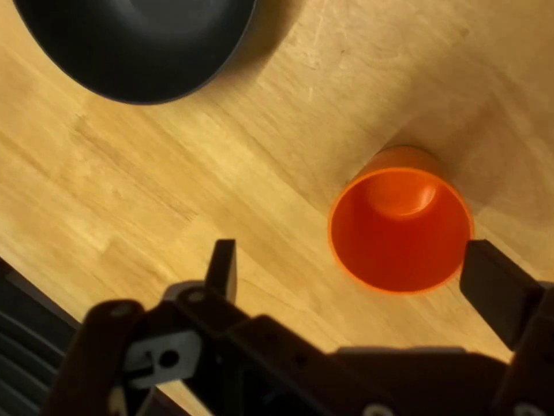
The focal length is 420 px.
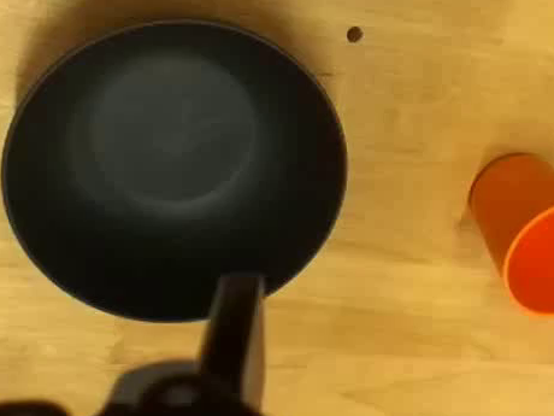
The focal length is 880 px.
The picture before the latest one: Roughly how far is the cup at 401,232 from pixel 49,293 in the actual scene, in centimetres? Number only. 39.0
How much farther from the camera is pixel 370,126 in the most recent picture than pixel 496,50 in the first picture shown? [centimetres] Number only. 26.3
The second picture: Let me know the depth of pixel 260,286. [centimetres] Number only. 14.9
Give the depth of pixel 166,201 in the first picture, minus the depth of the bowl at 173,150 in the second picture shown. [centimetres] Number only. -13.4
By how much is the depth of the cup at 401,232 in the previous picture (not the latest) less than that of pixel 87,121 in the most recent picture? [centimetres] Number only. 18.5
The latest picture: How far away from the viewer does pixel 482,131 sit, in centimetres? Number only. 54.0
